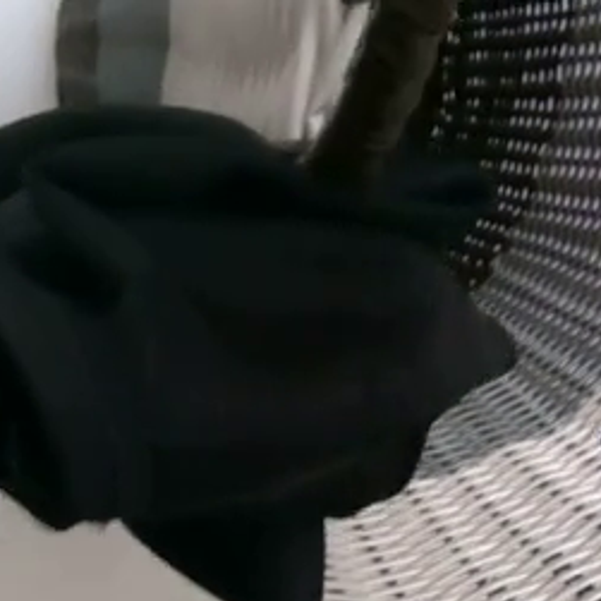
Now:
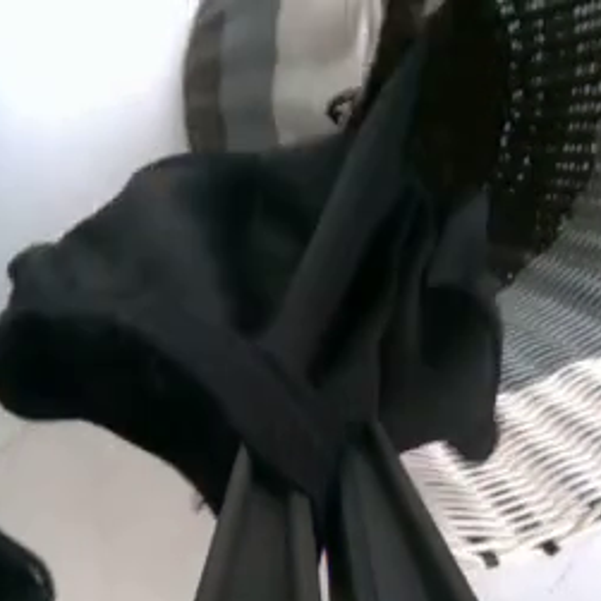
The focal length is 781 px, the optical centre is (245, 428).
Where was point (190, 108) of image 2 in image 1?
[59, 80]
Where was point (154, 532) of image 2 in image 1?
[8, 574]
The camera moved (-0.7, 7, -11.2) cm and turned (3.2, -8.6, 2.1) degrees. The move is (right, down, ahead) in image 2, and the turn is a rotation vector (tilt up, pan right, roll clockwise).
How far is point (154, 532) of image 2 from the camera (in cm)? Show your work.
Same point in image 1: (8, 574)
Lens distortion: small
Corrected for the turn = (8, 574) rotated by (-3.2, 8.6, -2.1) degrees = (135, 620)
Shift in y = 620 - 532 = 88 px
Pixels from centre = 620 - 428 = 192 px
Depth = (focal length × move down - pixels from centre × move ahead) / shift = (781 × 7 - 192 × (-11.2)) / 88 = (5467 - (-2150.4)) / 88 = 7617.4 / 88 = 86.6 cm
